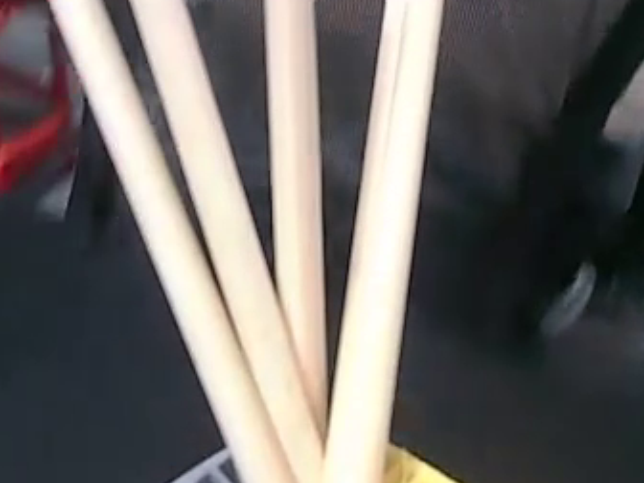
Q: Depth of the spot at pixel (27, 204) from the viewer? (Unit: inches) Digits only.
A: 21.0
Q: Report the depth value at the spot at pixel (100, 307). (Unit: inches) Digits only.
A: 18.5
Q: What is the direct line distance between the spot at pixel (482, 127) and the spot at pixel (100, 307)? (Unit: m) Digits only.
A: 0.379
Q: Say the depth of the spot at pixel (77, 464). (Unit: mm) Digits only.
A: 384
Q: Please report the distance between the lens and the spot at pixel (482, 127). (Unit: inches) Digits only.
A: 28.4
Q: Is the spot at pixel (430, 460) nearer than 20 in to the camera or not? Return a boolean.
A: true
